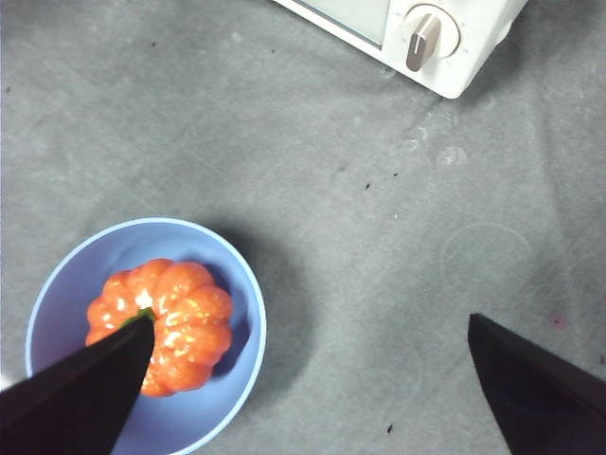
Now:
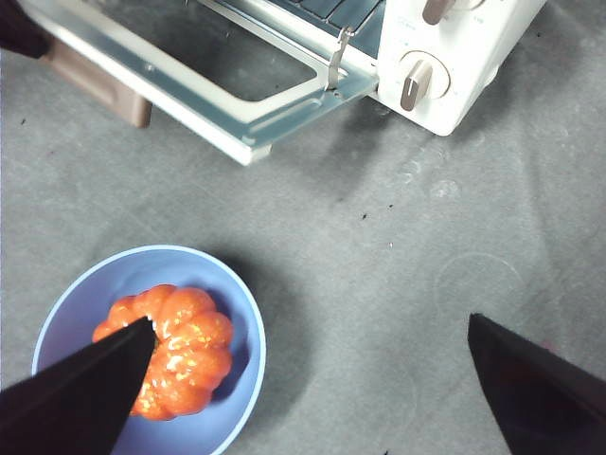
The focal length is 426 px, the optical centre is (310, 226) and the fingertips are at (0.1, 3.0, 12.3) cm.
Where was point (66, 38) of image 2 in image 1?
out of view
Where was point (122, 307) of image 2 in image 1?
[116, 283]
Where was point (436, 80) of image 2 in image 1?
[444, 36]
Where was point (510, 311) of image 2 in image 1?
[519, 283]
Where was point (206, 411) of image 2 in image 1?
[207, 388]
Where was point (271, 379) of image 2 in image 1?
[273, 354]
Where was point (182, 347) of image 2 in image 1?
[179, 323]
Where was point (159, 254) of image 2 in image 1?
[153, 227]
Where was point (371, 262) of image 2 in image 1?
[375, 233]
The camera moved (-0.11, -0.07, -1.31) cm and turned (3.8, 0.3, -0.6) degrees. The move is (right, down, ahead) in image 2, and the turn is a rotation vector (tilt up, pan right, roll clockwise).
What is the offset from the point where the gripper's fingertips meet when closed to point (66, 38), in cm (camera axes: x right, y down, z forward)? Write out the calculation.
Same point in image 1: out of view, so can't triangulate
Depth ≈ 22.2 cm
Right of the camera ≈ -12.6 cm
Down from the camera ≈ -9.7 cm
Offset = (right, down, depth) − fingertips = (-12.6, -9.7, 22.2) − (0.1, 3.0, 12.3) = (-12.7, -12.7, 9.9) cm
Would the fingertips close on that exact spot? no
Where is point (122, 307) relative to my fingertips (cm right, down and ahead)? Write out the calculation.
Same point in image 1: (116, 283)
Lens distortion: small
Corrected for the turn = (116, 283) rotated by (-3.8, -0.3, 0.6) degrees = (110, 310)
Disparity in x = 110 − 122 = -12 px
Pixels from centre = 110 − 310 = -200 px
Depth = (focal length × move right − pixels from centre × move ahead) ÷ disparity = (426 × (-0.11) − (-200) × (-1.31)) ÷ (-12) = (-46.86 − 262) ÷ (-12) = -308.86 ÷ (-12) = 25.7 cm
Right of the camera = (x − centre x) × depth ÷ focal length = (122 − 310) × 25.7 ÷ 426 = -11.3 cm
Down from the camera = (y − centre y) × depth ÷ focal length = (307 − 226) × 25.7 ÷ 426 = 4.9 cm
Offset = (right, down, depth) − fingertips = (-11.3, 4.9, 25.7) − (0.1, 3.0, 12.3) = (-11.4, 1.9, 13.4) cm
Would the fingertips close on that exact spot? no
